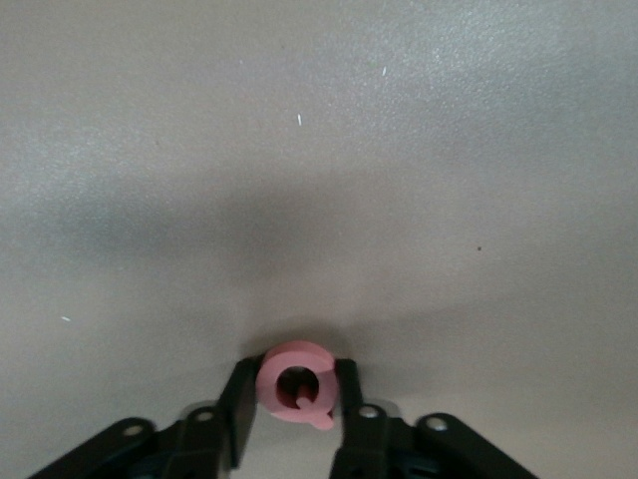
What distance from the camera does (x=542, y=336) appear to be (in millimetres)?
154

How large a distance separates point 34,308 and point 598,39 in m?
0.229

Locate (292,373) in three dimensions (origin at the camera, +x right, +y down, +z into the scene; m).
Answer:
(-0.012, 0.054, 0.157)

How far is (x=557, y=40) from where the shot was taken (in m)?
0.129

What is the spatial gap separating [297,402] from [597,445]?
5.20 inches

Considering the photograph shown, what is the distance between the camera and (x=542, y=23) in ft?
0.418

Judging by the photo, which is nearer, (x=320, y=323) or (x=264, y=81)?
(x=264, y=81)

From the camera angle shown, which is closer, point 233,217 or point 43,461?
point 233,217

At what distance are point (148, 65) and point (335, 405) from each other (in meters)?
0.147

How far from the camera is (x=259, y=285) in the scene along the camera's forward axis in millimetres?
149

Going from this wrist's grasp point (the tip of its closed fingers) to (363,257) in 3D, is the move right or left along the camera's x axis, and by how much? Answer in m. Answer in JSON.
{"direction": "right", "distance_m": 0.027}

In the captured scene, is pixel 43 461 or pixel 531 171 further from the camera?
pixel 43 461

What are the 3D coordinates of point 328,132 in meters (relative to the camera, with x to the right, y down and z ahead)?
(0.003, -0.038, 0.136)

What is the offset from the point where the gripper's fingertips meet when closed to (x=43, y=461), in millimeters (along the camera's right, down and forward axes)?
(-112, 37, 5)

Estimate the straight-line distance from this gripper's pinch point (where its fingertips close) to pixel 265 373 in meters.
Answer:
0.020

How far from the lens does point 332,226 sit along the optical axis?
143 mm

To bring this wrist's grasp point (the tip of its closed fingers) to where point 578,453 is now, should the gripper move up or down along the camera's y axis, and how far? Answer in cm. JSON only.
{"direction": "down", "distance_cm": 3.3}

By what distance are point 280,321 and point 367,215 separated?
0.054 m

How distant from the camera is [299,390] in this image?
156 mm

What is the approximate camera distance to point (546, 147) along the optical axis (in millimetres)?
137

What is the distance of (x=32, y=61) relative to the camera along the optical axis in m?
0.130

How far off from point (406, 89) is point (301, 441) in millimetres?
148

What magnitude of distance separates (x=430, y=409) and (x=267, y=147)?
0.125 m

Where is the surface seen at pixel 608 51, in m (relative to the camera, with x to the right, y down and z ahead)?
(0.097, -0.064, 0.129)

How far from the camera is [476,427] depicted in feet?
0.537
